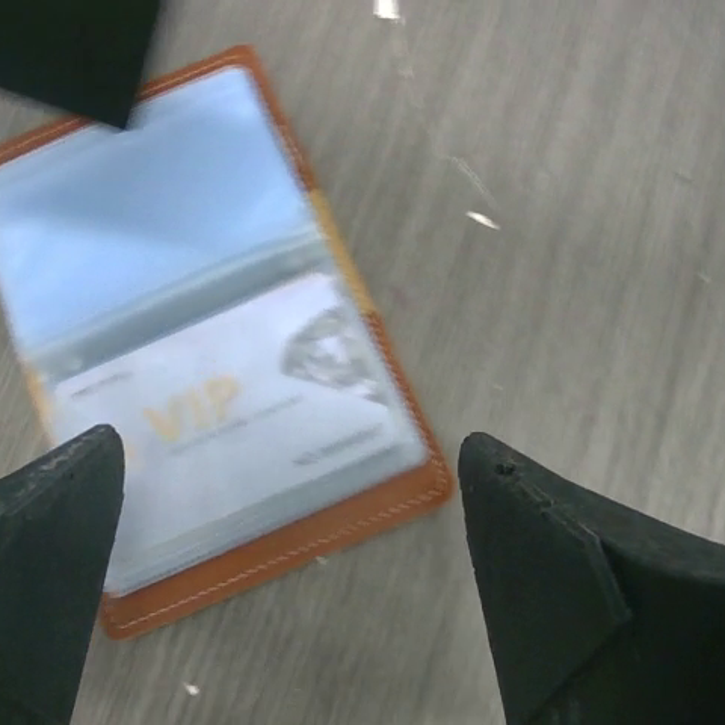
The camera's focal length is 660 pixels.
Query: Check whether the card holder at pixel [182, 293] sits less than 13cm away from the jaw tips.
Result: yes
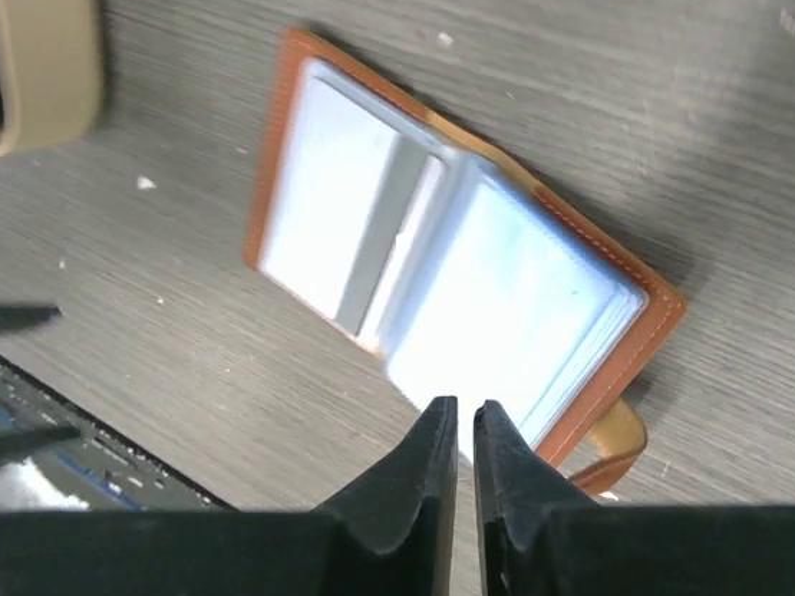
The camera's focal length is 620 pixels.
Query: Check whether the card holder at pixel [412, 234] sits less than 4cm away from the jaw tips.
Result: no
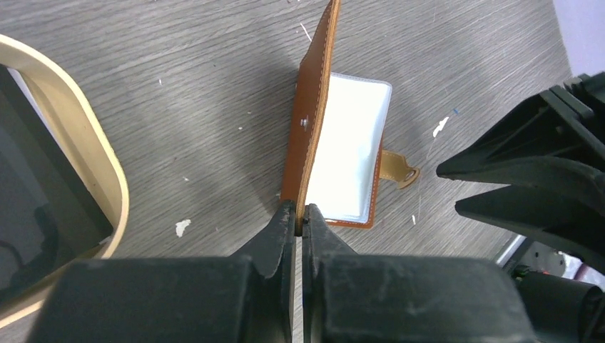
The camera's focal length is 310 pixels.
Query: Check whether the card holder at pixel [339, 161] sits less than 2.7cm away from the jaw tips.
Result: no
